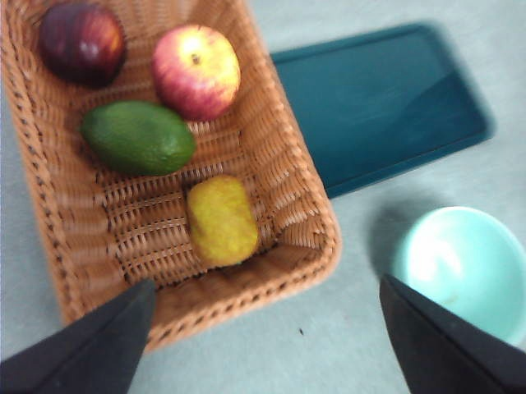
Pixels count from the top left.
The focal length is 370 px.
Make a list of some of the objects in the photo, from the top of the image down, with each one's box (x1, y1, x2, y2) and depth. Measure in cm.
1. brown wicker basket: [2, 0, 341, 350]; 29.0 cm
2. dark red fruit: [39, 3, 125, 88]; 27.6 cm
3. dark teal tray: [272, 25, 490, 197]; 40.1 cm
4. red yellow apple: [152, 25, 240, 121]; 28.0 cm
5. green avocado: [81, 100, 196, 176]; 27.1 cm
6. yellow fruit: [187, 175, 258, 268]; 27.4 cm
7. mint green bowl: [392, 207, 526, 346]; 37.2 cm

